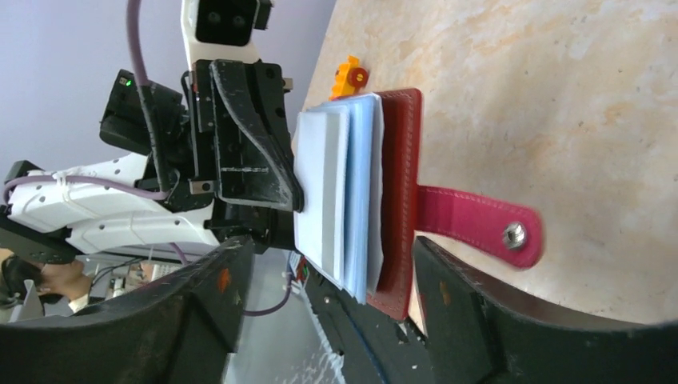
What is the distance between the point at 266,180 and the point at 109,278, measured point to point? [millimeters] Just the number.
711
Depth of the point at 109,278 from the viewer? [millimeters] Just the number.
738
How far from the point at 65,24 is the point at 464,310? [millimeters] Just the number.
772
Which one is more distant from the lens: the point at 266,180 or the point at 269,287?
point at 269,287
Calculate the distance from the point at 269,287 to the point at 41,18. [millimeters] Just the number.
607
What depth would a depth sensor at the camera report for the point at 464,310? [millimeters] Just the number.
89
